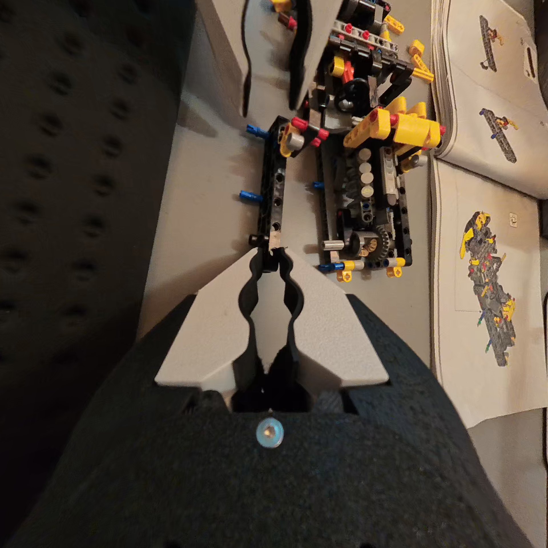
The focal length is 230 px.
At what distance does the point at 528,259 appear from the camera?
0.923ft

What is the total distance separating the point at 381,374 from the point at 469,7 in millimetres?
453

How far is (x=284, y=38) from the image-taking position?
18.4 centimetres

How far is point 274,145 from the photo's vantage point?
0.152 m

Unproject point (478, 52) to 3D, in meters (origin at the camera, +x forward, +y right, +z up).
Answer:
(0.275, 0.244, 0.265)

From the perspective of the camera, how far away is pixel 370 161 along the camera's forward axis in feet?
0.530

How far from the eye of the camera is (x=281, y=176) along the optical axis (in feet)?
0.491

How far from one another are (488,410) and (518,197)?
0.826 ft

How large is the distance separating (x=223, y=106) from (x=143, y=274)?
0.129m

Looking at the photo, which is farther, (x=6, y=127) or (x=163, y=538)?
(x=6, y=127)

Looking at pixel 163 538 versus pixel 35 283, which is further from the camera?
pixel 35 283

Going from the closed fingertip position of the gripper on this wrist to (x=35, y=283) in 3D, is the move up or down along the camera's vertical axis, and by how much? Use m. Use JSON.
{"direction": "down", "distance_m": 0.020}

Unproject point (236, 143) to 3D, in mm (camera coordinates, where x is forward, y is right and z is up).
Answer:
(164, -27, 93)

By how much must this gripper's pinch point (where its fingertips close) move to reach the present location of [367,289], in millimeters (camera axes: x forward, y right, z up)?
(44, 81, -28)

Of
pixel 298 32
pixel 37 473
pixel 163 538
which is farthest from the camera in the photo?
pixel 298 32

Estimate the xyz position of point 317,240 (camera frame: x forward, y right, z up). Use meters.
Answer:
(0.182, 0.035, 0.026)

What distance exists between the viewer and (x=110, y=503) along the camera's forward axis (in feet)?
0.133

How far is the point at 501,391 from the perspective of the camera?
0.246 m

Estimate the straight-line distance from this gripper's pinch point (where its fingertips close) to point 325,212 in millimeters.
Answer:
62

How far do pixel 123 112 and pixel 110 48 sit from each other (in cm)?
3.2

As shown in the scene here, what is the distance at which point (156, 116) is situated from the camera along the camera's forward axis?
0.431 feet

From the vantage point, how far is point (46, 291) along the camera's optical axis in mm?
104

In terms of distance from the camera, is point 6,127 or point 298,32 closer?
point 6,127

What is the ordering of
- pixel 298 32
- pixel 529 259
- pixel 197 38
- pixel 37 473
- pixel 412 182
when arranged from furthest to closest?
pixel 529 259
pixel 412 182
pixel 197 38
pixel 298 32
pixel 37 473

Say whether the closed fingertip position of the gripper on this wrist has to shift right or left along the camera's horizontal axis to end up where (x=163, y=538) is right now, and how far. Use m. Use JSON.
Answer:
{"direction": "left", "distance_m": 0.017}

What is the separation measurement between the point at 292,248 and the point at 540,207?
0.373 m

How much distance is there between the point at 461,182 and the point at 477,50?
0.586ft
